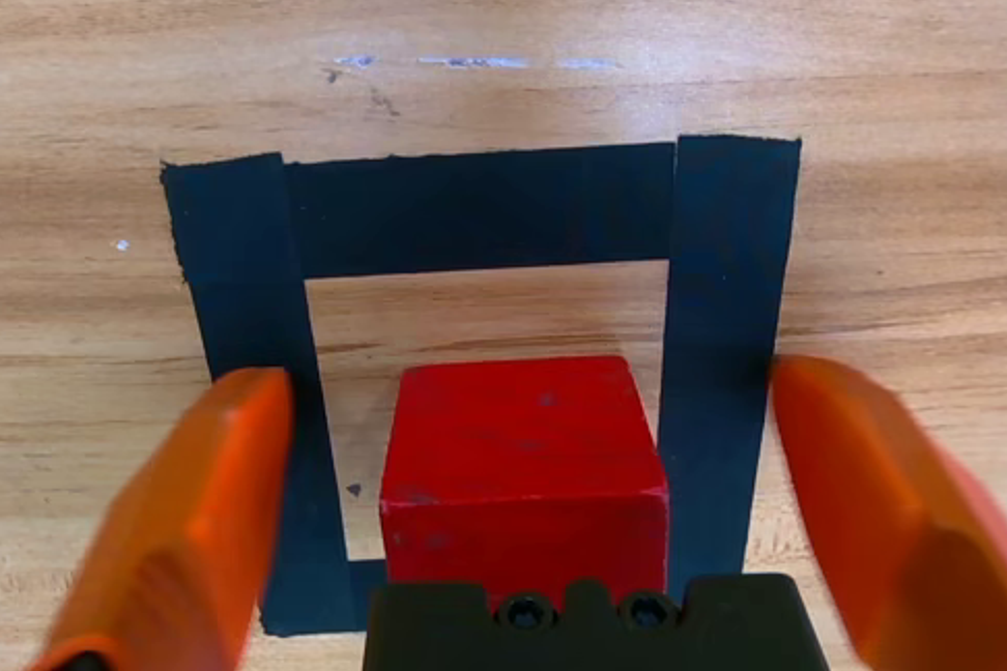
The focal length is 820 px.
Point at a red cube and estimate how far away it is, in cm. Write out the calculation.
Location: (525, 464)
Edge pixels: (384, 479), (664, 479)
Size in pixels = 664 - 384 = 280 px
Actual size ≈ 3.9 cm
Depth = focal length · actual size / size in pixels = 820 · 3.9 / 280 = 11.4 cm
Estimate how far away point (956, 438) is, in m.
0.154
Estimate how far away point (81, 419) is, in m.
0.152
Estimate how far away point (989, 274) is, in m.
0.139
